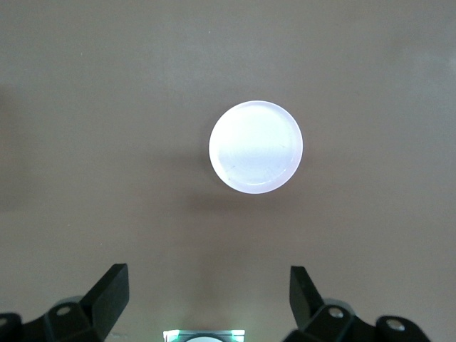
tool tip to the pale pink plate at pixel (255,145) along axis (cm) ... 40.3
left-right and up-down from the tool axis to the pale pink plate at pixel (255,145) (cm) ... right by 6.6, up by 6.7
